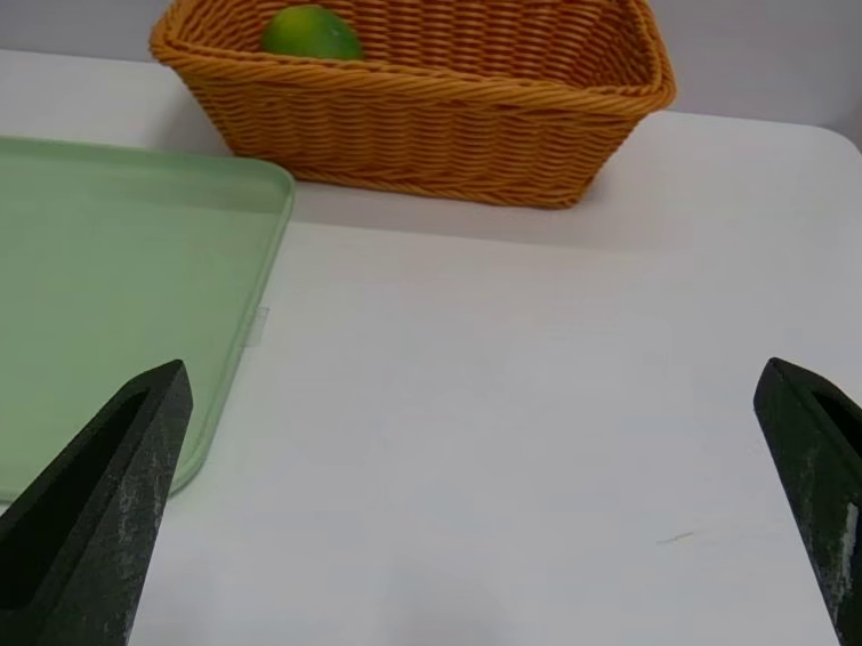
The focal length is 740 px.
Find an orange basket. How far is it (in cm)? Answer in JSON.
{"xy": [446, 138], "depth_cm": 42.9}
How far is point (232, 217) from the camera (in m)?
0.440
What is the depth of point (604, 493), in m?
0.318
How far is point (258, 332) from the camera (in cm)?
37.5
